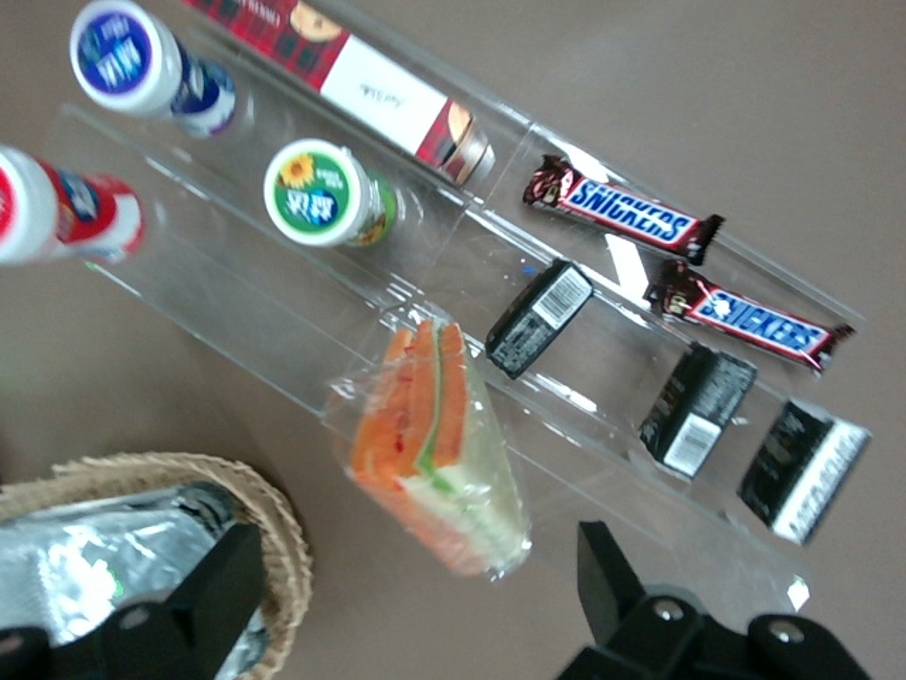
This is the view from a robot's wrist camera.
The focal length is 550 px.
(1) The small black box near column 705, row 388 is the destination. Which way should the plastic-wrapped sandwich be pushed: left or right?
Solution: Right.
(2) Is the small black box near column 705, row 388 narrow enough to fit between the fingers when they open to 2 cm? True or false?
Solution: False.
